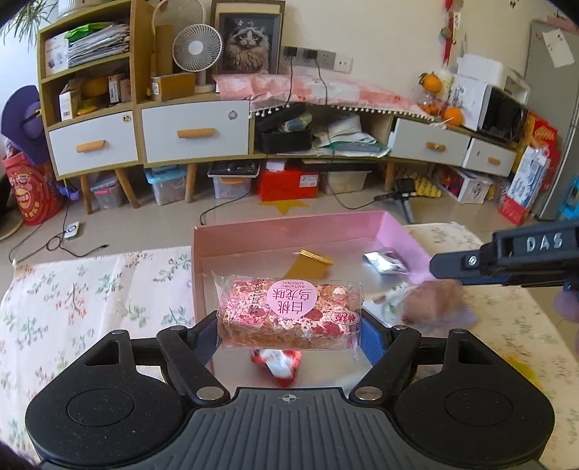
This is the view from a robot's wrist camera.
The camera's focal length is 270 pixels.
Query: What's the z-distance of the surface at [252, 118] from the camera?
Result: I'd estimate 80.8 cm.
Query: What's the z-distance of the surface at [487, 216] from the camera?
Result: I'd estimate 120.3 cm.
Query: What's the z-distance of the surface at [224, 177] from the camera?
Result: I'd estimate 96.0 cm.
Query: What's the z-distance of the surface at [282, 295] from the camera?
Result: I'd estimate 13.4 cm.
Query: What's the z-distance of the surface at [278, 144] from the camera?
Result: I'd estimate 88.9 cm.
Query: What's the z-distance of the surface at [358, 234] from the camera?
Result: I'd estimate 35.8 cm.
